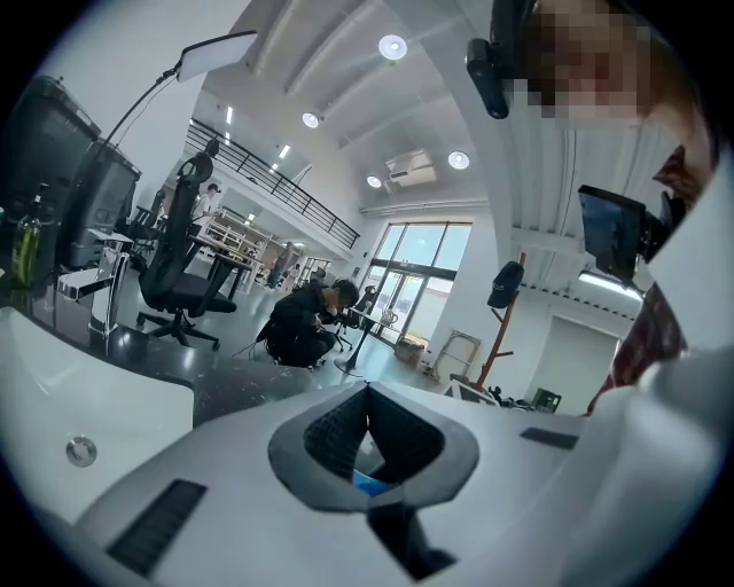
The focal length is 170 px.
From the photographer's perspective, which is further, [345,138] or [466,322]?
[345,138]

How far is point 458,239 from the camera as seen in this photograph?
4495 mm

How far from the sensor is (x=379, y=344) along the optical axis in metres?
4.666

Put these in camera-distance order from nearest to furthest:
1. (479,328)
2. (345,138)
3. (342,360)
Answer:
(342,360)
(479,328)
(345,138)

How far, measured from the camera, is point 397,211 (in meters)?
5.775

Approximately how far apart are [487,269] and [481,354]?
1.966m

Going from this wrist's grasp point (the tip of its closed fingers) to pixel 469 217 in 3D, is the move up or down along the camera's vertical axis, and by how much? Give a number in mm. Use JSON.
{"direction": "up", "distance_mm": 2253}

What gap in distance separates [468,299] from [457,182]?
10.826ft

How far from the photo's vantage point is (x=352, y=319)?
288.7 cm

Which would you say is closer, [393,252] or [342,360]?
[342,360]

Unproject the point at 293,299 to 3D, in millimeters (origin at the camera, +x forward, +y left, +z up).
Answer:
(1305, 577, -33)

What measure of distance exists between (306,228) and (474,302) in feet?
17.888

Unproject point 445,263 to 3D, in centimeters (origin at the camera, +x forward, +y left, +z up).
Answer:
(456.0, -220.9, 91.0)

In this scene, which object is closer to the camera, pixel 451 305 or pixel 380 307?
pixel 451 305

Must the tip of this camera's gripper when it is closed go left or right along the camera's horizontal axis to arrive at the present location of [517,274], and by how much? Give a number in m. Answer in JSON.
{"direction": "right", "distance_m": 0.775}

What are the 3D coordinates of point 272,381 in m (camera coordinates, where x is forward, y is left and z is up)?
(0.355, 0.221, -0.202)

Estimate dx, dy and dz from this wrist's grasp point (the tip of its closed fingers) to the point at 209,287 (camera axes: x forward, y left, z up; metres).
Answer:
(0.665, 0.884, 0.101)

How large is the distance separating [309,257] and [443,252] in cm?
542.6

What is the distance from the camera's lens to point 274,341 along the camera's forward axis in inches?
51.12

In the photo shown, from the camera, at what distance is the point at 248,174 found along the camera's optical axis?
13.914 ft

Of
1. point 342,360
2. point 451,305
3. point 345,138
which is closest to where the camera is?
point 342,360

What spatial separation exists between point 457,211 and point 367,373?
16.052 ft

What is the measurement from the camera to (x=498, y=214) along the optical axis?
62.64 inches

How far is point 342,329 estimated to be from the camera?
10.084 feet

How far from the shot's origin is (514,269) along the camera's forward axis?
2.426 feet

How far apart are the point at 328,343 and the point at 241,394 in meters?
1.269

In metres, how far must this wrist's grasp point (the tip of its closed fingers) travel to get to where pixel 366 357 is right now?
3.149
